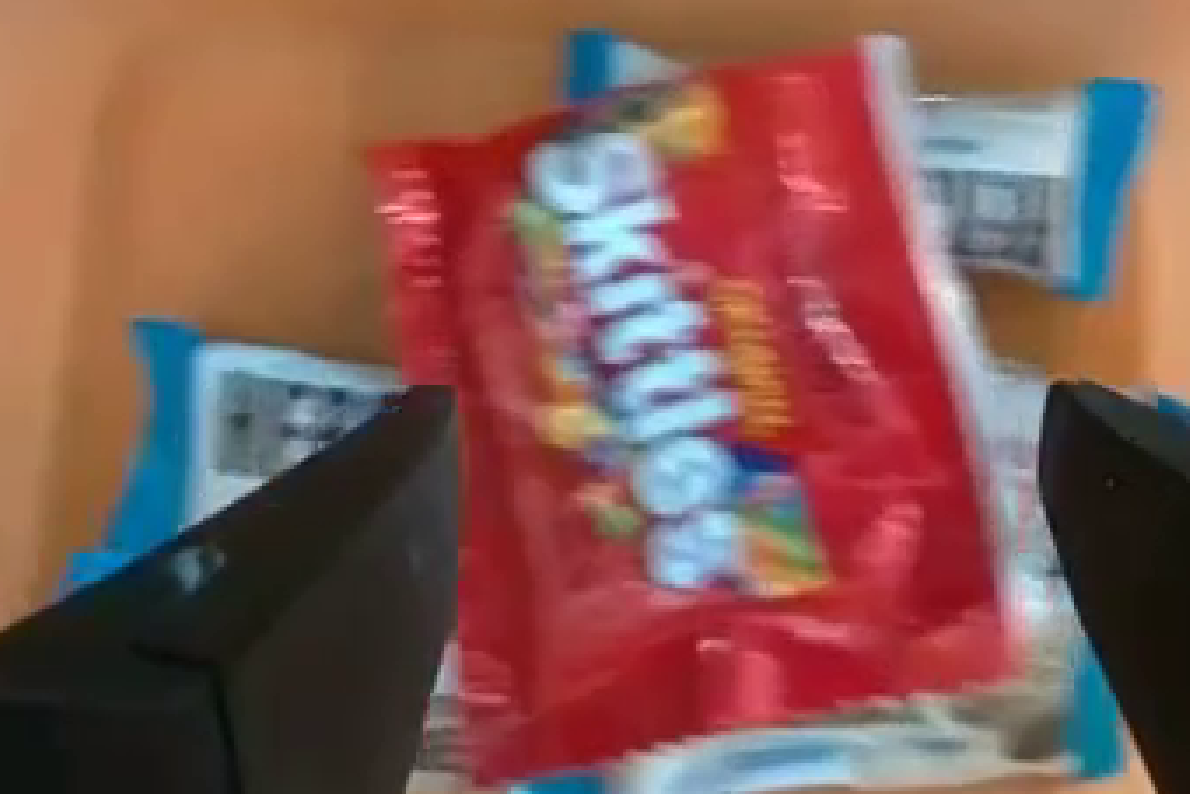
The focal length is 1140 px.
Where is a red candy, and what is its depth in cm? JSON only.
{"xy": [670, 278], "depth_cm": 13.7}
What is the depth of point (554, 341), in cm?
13.5
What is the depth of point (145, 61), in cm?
16.9
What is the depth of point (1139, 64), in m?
0.186
